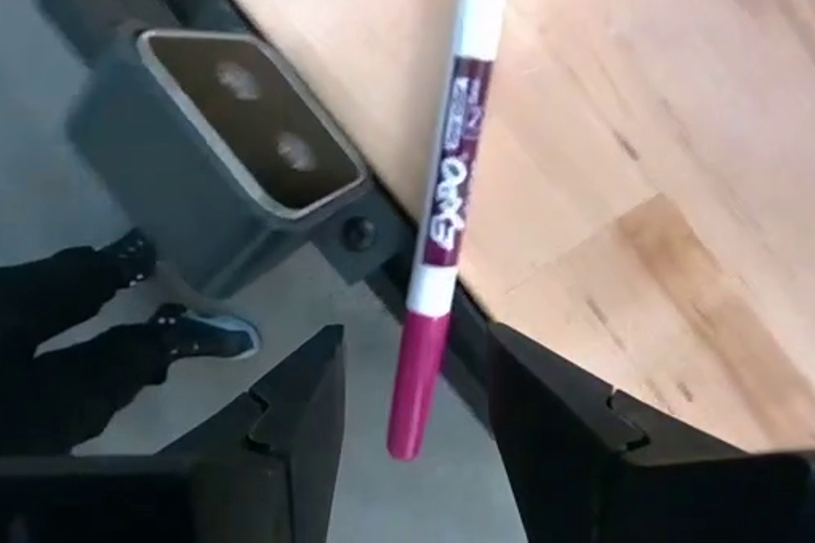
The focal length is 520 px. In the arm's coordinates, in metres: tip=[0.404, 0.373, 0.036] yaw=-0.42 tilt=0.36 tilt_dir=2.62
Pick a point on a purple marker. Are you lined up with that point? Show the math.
Purple marker: pixel (444, 173)
Going straight down, the gripper lands at: (439, 314)
Offset right in the image ≈ -0.002 m
Offset up in the image ≈ 0.033 m
Image right, in the arm's axes = (cos(yaw), sin(yaw)) = (cos(-0.42), sin(-0.42)) = (0.913, -0.408)
Image up, in the arm's axes = (-sin(yaw), cos(yaw)) = (0.408, 0.913)
Move = offset right * image right + offset up * image up = -0.002 * (0.913, -0.408) + 0.033 * (0.408, 0.913) = (0.012, 0.031) m
New position = tip + move = (0.404, 0.373) + (0.012, 0.031) = (0.416, 0.404) m
Length of the move = sqrt(0.012^2 + 0.031^2) = 0.033 m
Lined up (within 0.02 m)? 0.033 >= 0.02, so no
